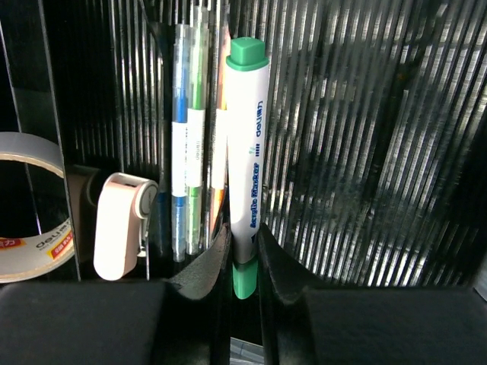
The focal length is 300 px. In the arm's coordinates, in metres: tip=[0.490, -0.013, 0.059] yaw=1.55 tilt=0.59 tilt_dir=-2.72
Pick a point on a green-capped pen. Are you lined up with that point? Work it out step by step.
Green-capped pen: pixel (200, 34)
Spot straight below the gripper: (246, 223)
Offset right in the picture ≈ -0.036 m
Offset up in the picture ≈ 0.090 m
Picture right, in the arm's axes = (cos(yaw), sin(yaw)) = (cos(1.55), sin(1.55)) = (0.021, 1.000)
Picture up, in the arm's axes = (-sin(yaw), cos(yaw)) = (-1.000, 0.021)
Move = offset right × picture right + offset up × picture up = -0.036 × (0.021, 1.000) + 0.090 × (-1.000, 0.021) = (-0.091, -0.034) m
New position = tip + move = (0.490, -0.013) + (-0.091, -0.034) = (0.399, -0.047) m
Distance to move = √((-0.091)² + (-0.034)²) = 0.097 m
Lined up (within 0.02 m)? 0.097 ≥ 0.02, so no
